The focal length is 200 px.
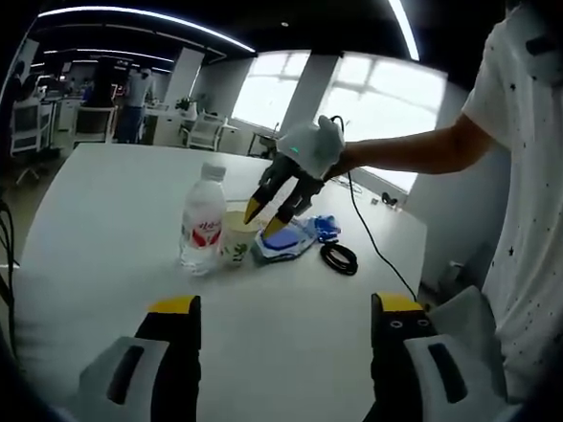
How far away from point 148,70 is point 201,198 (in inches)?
109.55

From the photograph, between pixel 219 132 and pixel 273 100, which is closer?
pixel 219 132

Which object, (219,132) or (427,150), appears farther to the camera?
(219,132)

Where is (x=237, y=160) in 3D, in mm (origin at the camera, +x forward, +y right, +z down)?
(1109, -250, -290)

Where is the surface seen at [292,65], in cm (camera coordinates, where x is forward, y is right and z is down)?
(318.6, 19.8, -284.6)

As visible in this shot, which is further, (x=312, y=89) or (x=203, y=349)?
(x=312, y=89)

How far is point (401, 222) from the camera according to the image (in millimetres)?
1204

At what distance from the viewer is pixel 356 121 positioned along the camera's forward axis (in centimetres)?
252.2

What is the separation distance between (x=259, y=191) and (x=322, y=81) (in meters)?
3.287

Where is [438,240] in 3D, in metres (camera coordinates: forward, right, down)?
(1.832, 1.848, 0.360)

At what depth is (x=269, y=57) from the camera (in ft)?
11.712

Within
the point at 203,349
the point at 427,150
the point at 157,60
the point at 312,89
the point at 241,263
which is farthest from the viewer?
the point at 157,60

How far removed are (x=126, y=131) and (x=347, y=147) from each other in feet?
9.233

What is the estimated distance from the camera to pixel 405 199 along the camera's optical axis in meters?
2.095

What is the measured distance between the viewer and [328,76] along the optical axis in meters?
2.673

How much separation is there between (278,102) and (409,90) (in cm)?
238.3

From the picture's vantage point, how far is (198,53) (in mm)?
4169

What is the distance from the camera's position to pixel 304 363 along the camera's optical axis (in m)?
0.207

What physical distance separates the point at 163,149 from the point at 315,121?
2.612 metres

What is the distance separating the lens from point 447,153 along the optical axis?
227 millimetres

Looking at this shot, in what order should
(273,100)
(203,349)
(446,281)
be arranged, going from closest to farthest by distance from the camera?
(203,349) → (446,281) → (273,100)

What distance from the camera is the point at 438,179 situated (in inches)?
70.91

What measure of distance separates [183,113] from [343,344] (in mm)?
3749
